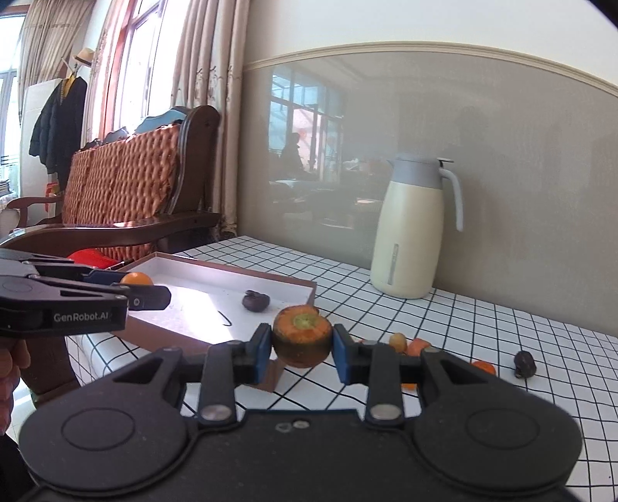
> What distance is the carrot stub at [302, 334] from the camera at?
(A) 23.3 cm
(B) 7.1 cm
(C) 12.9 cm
(C) 12.9 cm
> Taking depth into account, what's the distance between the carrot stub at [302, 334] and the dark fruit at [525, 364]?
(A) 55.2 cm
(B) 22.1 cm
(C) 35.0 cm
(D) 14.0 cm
(C) 35.0 cm
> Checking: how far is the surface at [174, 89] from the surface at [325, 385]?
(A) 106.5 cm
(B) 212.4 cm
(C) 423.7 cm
(A) 106.5 cm
